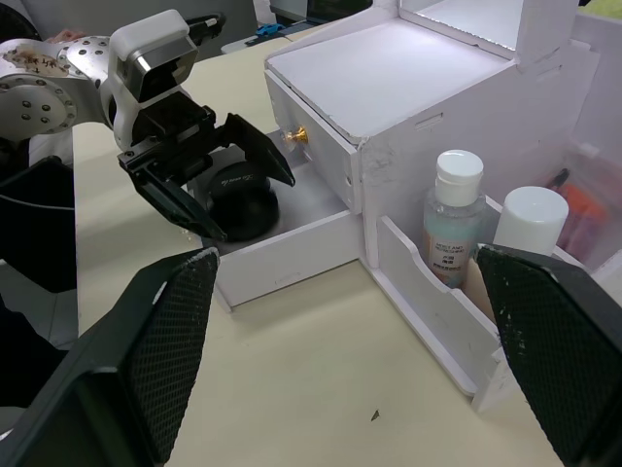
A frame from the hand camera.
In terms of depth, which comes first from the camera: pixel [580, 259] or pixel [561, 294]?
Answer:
Pixel [561, 294].
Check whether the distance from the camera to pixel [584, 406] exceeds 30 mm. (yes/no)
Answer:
Yes.
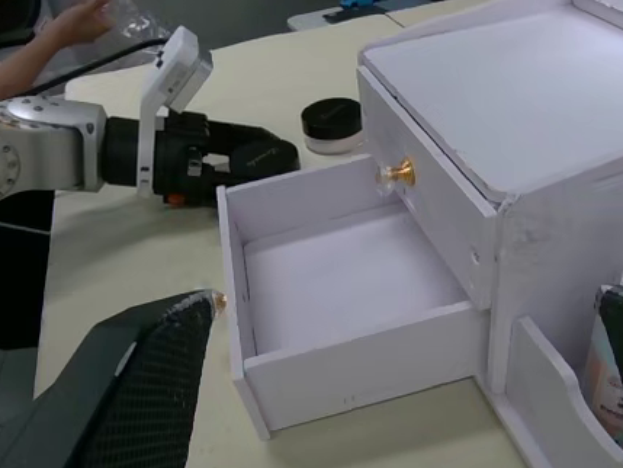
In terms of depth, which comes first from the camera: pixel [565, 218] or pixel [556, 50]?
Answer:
Pixel [565, 218].
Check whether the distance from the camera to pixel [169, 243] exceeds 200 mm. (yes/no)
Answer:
Yes.
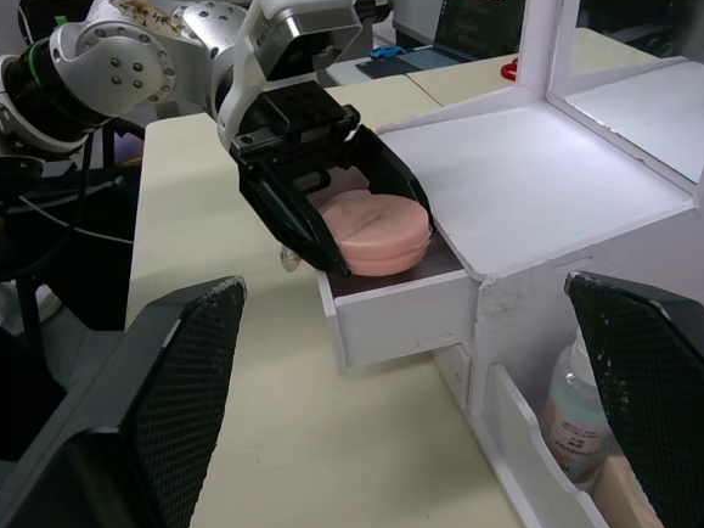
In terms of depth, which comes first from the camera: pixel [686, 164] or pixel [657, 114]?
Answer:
Pixel [686, 164].
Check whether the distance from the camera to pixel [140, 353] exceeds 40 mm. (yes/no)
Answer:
Yes.
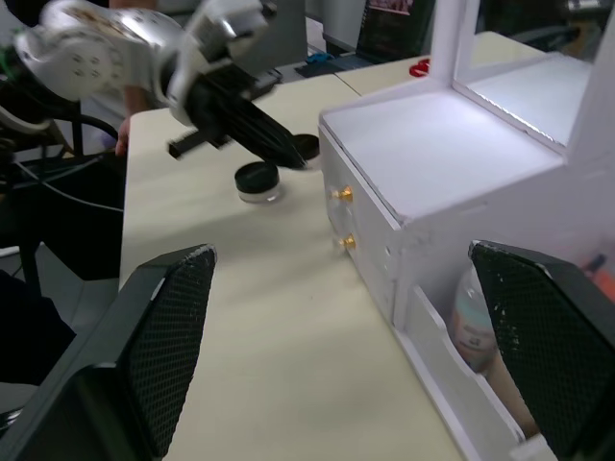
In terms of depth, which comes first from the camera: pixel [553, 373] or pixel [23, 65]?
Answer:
Pixel [553, 373].
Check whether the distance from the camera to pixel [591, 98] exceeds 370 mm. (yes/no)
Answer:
No.
